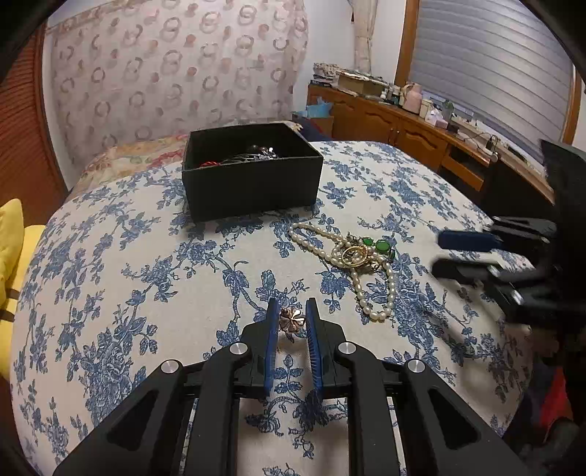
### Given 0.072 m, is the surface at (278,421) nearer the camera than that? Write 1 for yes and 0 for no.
0

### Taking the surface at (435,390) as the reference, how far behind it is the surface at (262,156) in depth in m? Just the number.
0.193

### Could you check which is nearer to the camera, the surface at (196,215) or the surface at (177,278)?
surface at (177,278)

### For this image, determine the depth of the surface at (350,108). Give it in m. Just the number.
1.536

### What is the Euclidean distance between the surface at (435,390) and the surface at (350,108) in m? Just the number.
1.953

